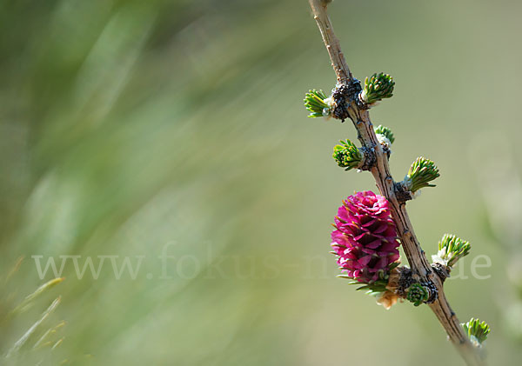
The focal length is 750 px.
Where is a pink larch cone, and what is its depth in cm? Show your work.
Position in the image: (364, 237)
Edges: (363, 192), (367, 282)
Size in the image = √((367 − 363)² + (282 − 192)²) = 90 px
Actual size ≈ 1.5 cm
Distance = focal length × actual size / size in the image = 750 × 1.5 / 90 = 12.5 cm
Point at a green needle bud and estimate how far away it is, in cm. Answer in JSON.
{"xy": [378, 88], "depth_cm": 12.3}
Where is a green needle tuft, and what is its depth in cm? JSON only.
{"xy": [421, 174], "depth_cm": 12.6}
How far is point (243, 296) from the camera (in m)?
0.157
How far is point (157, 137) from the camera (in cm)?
15.4
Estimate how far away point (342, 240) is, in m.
0.125
